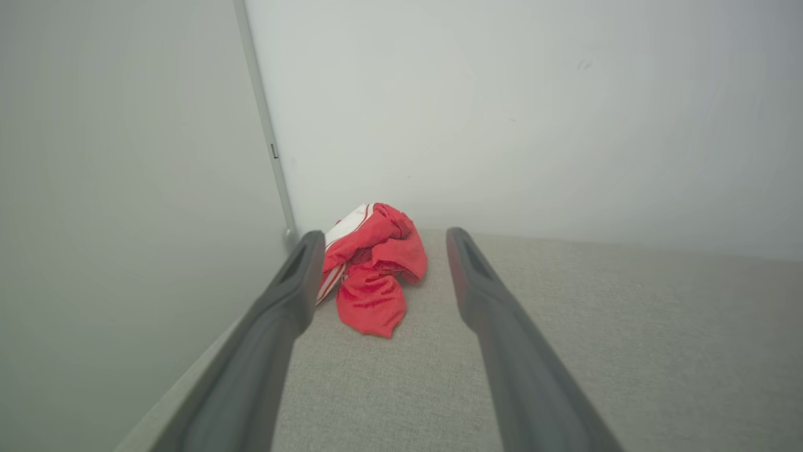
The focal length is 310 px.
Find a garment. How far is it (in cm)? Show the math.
Pixel: (374, 267)
Edges: (342, 321), (398, 210)
Apparent span = √((398 − 342)² + (321 − 210)²) = 124 px
Real span ≈ 14.7 cm
Distance from the camera = focal length × real span ÷ apparent span = 310 × 14.7 ÷ 124 = 36.8 cm
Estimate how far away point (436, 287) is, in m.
0.37
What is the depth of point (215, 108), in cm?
57.7
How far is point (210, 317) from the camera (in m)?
0.61
